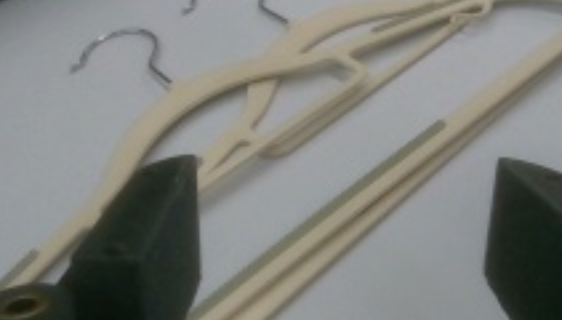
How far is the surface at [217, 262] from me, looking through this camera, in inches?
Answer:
9.6
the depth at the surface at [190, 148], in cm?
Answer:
29.0
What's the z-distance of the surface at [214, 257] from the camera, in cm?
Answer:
24.6
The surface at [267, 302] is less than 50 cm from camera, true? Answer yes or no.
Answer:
Yes
